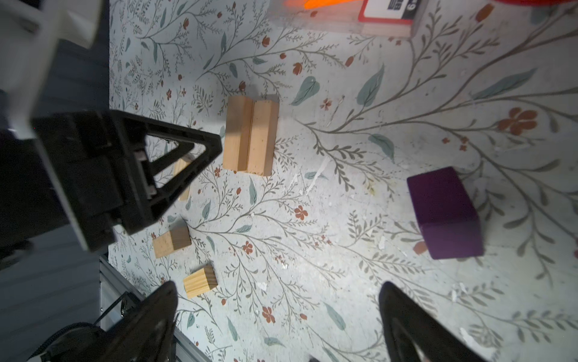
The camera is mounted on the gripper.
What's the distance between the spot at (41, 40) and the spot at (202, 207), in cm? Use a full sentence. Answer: The Euclidean distance from the spot at (41, 40) to the spot at (202, 207) measures 22.6 cm.
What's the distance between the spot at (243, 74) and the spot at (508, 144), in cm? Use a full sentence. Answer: The Euclidean distance from the spot at (243, 74) to the spot at (508, 144) measures 24.2 cm.
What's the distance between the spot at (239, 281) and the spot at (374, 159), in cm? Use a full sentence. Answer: The Euclidean distance from the spot at (239, 281) to the spot at (374, 159) measures 21.2 cm.
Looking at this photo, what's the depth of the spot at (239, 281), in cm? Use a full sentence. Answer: The spot at (239, 281) lies at roughly 26.1 cm from the camera.
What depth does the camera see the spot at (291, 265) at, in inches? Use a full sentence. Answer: The distance from the camera to the spot at (291, 265) is 8.5 in.
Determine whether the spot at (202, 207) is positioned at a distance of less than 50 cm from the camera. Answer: yes
